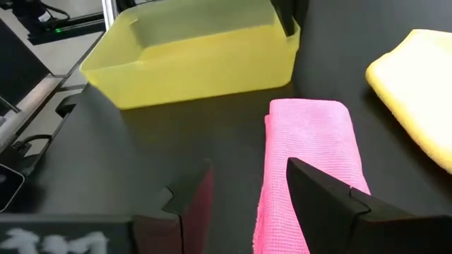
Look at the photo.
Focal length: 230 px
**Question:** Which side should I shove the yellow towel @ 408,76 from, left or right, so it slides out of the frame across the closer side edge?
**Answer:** left

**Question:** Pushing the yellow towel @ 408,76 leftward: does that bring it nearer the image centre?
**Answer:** yes

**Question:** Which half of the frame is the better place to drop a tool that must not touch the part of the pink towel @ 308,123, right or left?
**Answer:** left

